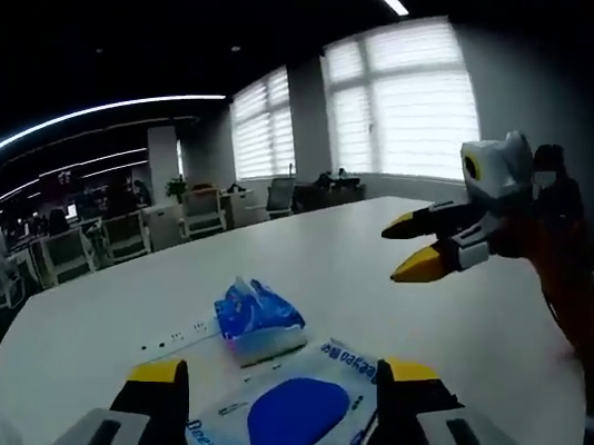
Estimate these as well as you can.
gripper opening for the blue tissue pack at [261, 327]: 10.5 centimetres
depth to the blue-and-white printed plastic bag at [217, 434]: 16.8 centimetres
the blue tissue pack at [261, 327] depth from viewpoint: 28.8 centimetres
